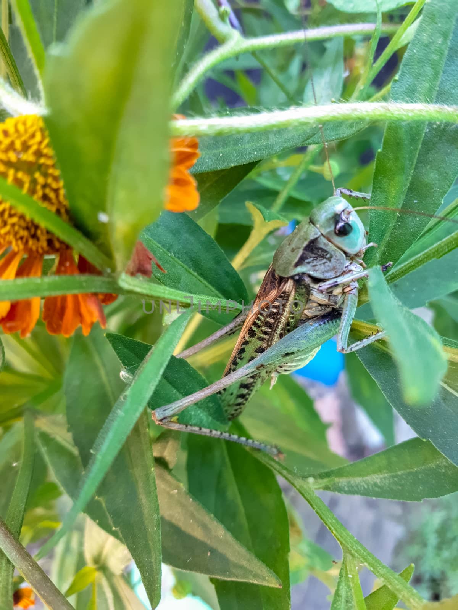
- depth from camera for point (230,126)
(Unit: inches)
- 1.6 in
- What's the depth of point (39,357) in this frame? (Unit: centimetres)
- 7.7 cm
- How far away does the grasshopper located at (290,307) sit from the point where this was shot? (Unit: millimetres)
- 71 mm
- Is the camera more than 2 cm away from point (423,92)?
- Yep
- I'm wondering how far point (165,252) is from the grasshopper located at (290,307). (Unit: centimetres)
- 2.5 cm
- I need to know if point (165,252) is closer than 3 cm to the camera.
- Nope
